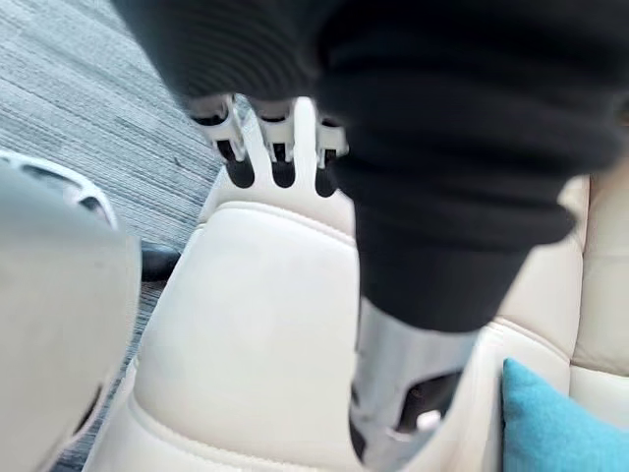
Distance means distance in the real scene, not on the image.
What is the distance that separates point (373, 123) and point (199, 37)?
4.2 centimetres

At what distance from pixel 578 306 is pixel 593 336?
0.059 metres

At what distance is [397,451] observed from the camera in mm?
80

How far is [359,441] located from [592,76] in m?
0.095

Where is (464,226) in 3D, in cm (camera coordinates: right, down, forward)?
(2.4, -0.3, 4.9)

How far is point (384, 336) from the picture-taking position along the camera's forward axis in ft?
0.206

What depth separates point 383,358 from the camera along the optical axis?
0.065m

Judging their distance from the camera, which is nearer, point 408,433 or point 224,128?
point 408,433

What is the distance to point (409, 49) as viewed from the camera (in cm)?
4.5

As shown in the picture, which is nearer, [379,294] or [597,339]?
[379,294]

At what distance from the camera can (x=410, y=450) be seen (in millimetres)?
80

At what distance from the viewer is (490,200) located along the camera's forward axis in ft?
0.156

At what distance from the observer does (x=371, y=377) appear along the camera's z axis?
0.070 m

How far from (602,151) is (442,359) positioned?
46 mm

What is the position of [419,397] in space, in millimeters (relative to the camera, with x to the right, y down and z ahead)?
(22, 34, 67)

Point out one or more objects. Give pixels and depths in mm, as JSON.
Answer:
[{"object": "blue cushion", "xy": [554, 428], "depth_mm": 367}]

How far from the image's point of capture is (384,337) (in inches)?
2.48

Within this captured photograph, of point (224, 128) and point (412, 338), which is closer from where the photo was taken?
point (412, 338)
